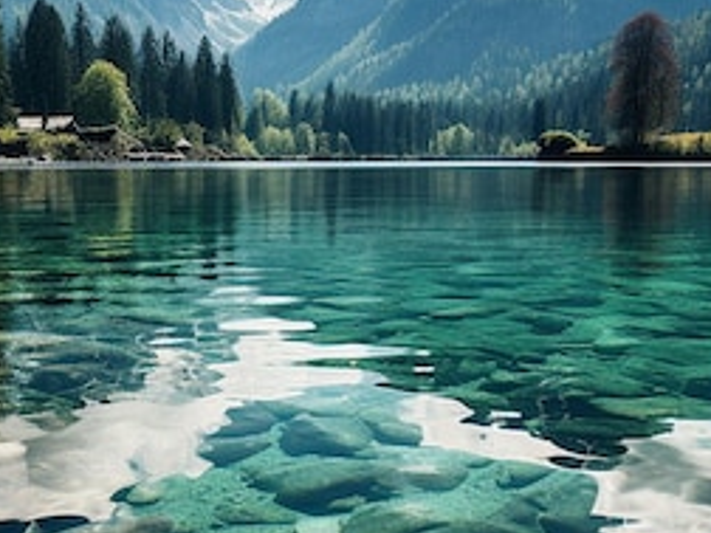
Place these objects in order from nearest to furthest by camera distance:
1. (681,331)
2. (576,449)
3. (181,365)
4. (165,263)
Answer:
(576,449) < (181,365) < (681,331) < (165,263)

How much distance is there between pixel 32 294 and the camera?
12604mm

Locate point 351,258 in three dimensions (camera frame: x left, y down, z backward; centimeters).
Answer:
(11, -13, -1847)

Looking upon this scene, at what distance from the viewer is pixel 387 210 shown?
33699 mm

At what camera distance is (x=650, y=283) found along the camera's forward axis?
48.1 feet

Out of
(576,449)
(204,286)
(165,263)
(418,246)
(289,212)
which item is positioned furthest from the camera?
(289,212)

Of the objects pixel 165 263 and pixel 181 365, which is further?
pixel 165 263

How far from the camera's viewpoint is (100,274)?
14.9 metres

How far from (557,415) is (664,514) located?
2.05 metres

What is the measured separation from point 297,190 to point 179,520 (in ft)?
145

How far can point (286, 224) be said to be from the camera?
2648 centimetres

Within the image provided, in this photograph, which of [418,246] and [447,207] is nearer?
[418,246]

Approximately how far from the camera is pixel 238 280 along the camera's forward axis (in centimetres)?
1481

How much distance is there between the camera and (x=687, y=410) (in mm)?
7417

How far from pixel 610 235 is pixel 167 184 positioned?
35.5 metres

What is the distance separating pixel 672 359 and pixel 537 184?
46.9 m

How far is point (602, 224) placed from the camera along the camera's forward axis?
2639 centimetres

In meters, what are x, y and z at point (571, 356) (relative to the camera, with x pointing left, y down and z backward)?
(-2.30, 0.99, -9.39)

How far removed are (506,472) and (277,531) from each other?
176 cm

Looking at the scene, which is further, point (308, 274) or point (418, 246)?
point (418, 246)

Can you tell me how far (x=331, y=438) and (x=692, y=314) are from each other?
23.7 feet

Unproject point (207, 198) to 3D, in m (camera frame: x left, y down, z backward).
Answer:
(6.65, -2.92, -39.22)

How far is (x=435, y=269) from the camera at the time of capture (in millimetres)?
16738
